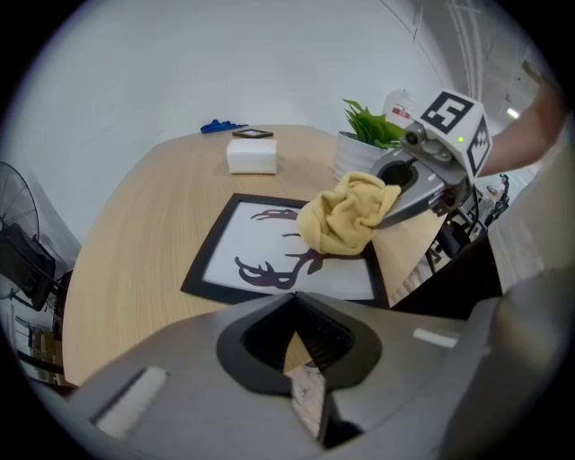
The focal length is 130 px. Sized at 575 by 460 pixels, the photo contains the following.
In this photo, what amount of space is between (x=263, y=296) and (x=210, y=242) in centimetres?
8.7

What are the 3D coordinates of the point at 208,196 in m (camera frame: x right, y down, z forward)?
(-0.139, -0.057, 0.212)

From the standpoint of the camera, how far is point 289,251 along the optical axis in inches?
5.88

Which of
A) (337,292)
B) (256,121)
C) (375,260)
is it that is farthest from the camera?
(256,121)

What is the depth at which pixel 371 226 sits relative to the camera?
5.48 inches

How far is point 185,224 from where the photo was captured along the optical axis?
6.55 inches

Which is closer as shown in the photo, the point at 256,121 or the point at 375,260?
the point at 375,260

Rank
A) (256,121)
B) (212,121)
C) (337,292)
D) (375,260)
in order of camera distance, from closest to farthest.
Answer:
(337,292) < (375,260) < (212,121) < (256,121)

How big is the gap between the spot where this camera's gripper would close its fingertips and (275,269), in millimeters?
34

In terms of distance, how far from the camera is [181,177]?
0.251 meters

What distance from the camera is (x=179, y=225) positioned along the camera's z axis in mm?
163

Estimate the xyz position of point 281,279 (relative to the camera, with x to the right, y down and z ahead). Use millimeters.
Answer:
(-7, 50, 126)

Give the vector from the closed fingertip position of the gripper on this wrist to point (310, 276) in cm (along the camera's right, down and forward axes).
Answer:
(1.4, -0.5, 2.2)

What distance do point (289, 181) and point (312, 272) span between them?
0.190 metres

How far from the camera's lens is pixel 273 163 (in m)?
0.253

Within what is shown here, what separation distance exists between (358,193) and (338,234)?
49 millimetres

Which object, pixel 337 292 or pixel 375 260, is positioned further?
pixel 375 260

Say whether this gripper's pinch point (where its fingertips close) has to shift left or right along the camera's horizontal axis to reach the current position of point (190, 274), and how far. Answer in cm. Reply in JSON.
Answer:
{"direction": "left", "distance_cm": 10.6}

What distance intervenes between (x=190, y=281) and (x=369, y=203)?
201 mm

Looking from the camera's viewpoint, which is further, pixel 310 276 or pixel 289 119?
pixel 289 119

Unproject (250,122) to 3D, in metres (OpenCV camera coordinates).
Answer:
(-0.235, -0.653, 0.685)

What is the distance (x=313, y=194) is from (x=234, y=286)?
0.195 meters

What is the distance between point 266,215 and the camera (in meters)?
0.183

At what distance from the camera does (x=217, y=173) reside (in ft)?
0.870

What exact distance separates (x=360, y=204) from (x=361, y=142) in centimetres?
15.1

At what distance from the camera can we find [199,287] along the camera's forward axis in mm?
108
